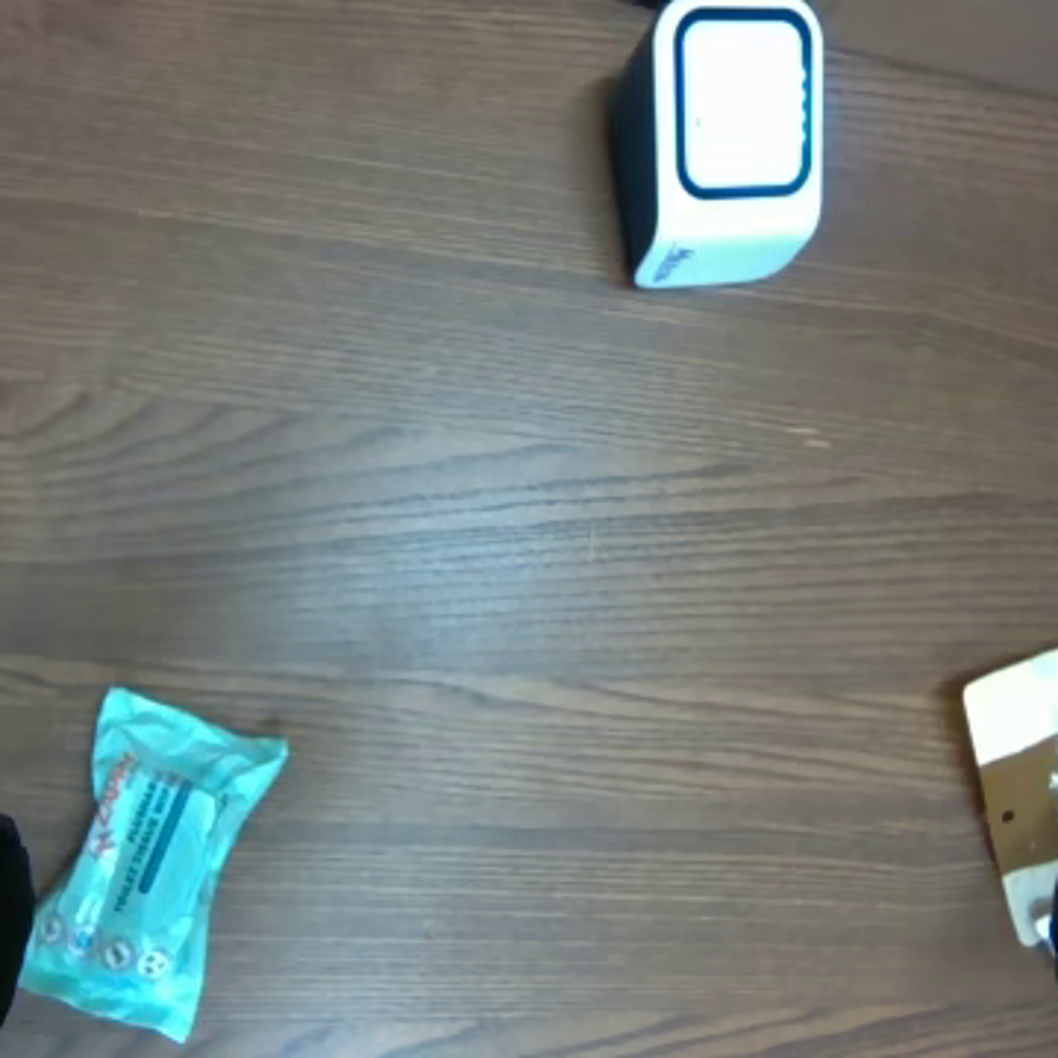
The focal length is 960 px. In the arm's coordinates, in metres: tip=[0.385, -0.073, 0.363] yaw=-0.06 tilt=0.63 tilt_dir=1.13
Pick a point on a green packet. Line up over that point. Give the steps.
Green packet: pixel (183, 777)
Going straight down, the gripper lands at: (309, 698)
Error right in the image: about -0.053 m
Error up in the image: about -0.033 m
Image right, in the arm's axes = (cos(yaw), sin(yaw)) = (cos(-0.06), sin(-0.06)) = (0.998, -0.060)
Image up, in the arm's axes = (-sin(yaw), cos(yaw)) = (0.060, 0.998)
Move = error right * image right + error up * image up = -0.053 * (0.998, -0.060) + (-0.033) * (0.060, 0.998) = (-0.055, -0.030) m
Target = tip + move = (0.385, -0.073) + (-0.055, -0.030) = (0.330, -0.103) m
Length of the move = sqrt((-0.055)^2 + (-0.030)^2) = 0.063 m
Lined up already (within 0.02 m)? 0.063 >= 0.02, so no
